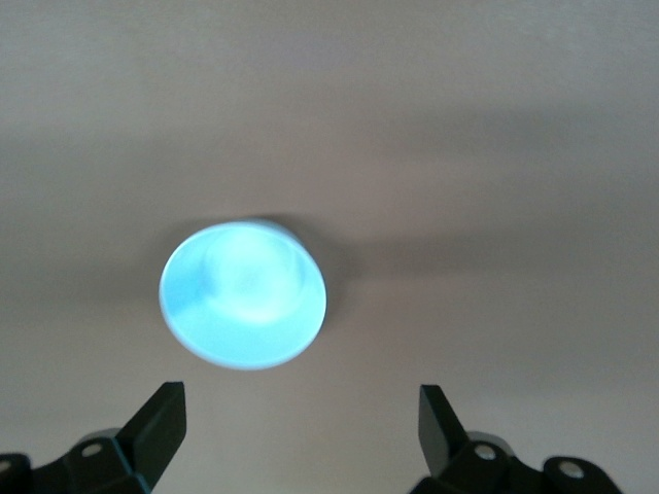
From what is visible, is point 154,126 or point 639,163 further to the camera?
point 639,163

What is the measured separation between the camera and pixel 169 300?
29.1cm

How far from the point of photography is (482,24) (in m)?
0.265

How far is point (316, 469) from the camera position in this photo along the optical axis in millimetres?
425

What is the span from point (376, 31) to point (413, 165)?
95 millimetres

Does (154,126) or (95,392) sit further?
(95,392)

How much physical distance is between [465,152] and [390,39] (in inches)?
3.83

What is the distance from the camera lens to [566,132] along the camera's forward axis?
29.5 cm

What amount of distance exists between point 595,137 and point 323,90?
0.207m

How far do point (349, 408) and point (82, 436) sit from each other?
269 millimetres

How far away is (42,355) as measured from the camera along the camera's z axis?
0.356m

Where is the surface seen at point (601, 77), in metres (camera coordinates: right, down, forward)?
(0.192, -0.122, 0.281)

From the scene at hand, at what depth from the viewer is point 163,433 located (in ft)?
0.425

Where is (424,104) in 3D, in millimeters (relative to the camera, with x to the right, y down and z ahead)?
(66, -103, 284)

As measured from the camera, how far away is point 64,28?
0.845 ft

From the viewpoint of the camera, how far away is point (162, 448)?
12.9 centimetres

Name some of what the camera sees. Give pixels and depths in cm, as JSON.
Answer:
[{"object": "blue bowl", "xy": [244, 293], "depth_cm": 33.6}]

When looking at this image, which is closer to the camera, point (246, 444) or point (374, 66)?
point (374, 66)
